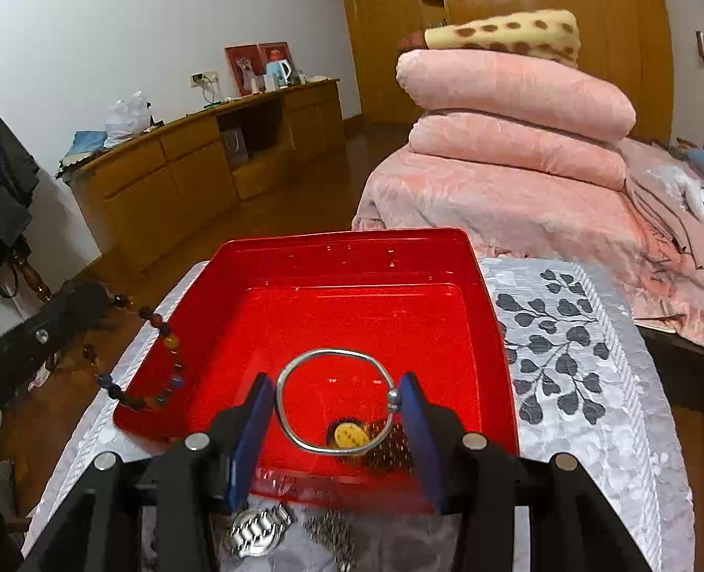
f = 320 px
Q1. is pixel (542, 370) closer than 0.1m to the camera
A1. No

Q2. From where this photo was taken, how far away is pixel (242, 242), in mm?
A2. 322mm or so.

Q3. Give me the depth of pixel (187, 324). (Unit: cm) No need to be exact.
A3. 25cm, roughly.

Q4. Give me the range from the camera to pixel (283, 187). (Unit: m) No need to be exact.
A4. It's about 1.98m away.

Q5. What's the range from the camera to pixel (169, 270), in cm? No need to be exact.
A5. Around 137cm.

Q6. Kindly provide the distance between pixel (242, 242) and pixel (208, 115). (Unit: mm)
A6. roughly 1547mm

